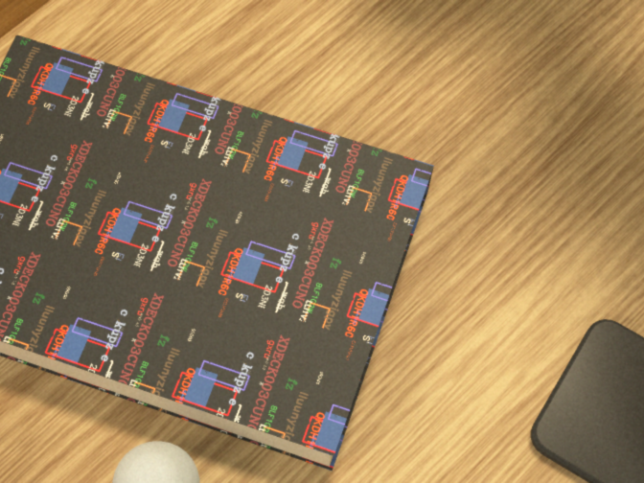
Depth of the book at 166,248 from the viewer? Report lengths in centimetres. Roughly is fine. Its depth is about 60 cm.
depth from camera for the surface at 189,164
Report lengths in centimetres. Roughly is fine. 62 cm.
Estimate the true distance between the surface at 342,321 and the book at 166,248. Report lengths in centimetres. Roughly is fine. Straight line: 9 cm.
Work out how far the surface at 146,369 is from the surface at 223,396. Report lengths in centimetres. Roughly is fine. About 4 cm apart.
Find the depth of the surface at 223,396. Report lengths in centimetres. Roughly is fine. 58 cm, roughly.
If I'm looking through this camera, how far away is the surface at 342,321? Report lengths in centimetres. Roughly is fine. The depth is 59 cm.
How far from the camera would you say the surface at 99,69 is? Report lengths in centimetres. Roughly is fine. Its depth is about 64 cm.
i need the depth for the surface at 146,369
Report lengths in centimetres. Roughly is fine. The depth is 58 cm.
